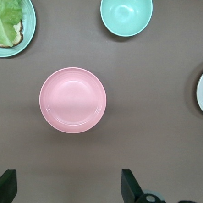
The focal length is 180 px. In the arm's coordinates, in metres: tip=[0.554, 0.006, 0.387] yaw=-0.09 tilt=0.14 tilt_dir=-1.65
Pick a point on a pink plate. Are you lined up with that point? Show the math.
Pink plate: pixel (73, 99)
Going straight down, the gripper lands at: (77, 98)
Gap right in the picture ~ -0.012 m
Gap up in the picture ~ -0.005 m
Picture right, in the arm's axes = (cos(yaw), sin(yaw)) = (cos(-0.09), sin(-0.09)) = (0.996, -0.090)
Picture up, in the arm's axes = (-sin(yaw), cos(yaw)) = (0.090, 0.996)
Move = gap right * picture right + gap up * picture up = -0.012 * (0.996, -0.090) + (-0.005) * (0.090, 0.996) = (-0.012, -0.004) m
New position = tip + move = (0.554, 0.006) + (-0.012, -0.004) = (0.542, 0.002) m
Distance to move = sqrt((-0.012)**2 + (-0.004)**2) = 0.013 m
Lined up (within 0.02 m)? 0.013 < 0.02, so yes
